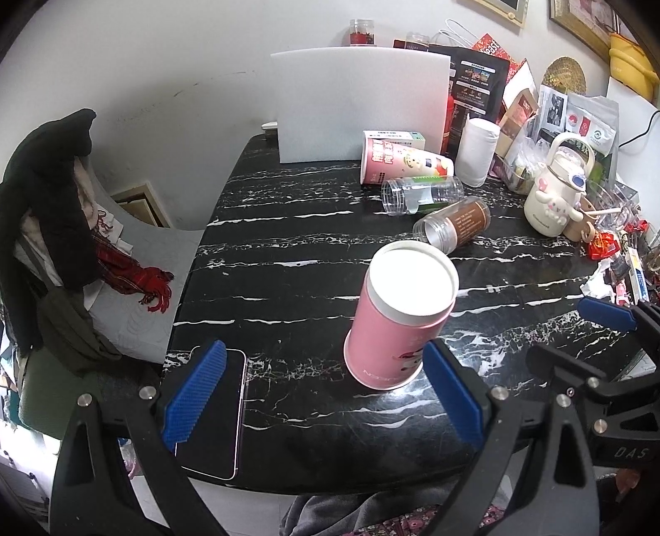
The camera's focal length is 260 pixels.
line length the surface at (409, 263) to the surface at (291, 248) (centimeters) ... 22
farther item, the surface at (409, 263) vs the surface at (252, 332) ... surface at (252, 332)
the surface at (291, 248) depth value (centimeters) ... 36
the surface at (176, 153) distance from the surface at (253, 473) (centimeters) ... 86
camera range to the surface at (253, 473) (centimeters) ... 18
